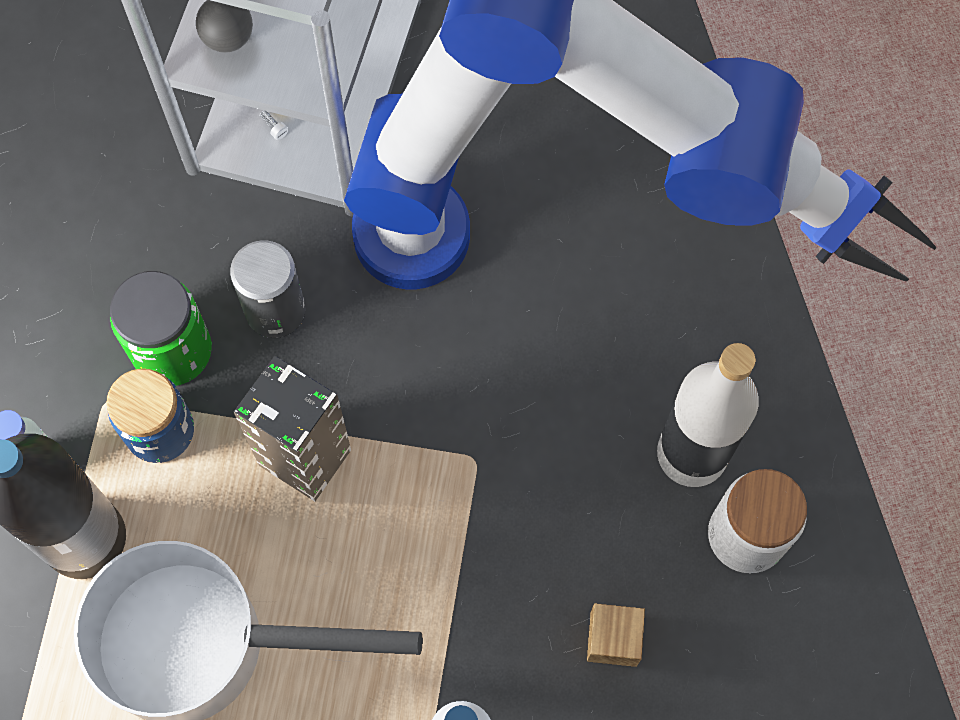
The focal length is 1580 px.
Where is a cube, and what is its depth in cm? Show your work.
Position in the image: (616, 635)
Edge pixels: (613, 663), (618, 606)
Size in the image = sqrt((618 - 613)^2 + (663 - 606)^2) = 57 px
Physical size ≈ 5.7 cm
Distance = focal length * physical size / size in the image = 1580 * 5.7 / 57 = 158.0 cm
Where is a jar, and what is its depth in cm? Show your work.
Position in the image: (150, 415)
Edge pixels: (120, 435), (180, 395)
Size in the image = sqrt((180 - 120)^2 + (435 - 395)^2) = 72 px
Physical size ≈ 7.2 cm
Distance = focal length * physical size / size in the image = 1580 * 7.2 / 72 = 158.0 cm
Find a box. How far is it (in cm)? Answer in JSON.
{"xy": [294, 428], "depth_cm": 148.5}
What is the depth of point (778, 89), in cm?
131.5
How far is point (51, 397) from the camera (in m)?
1.697
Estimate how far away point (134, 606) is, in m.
1.617
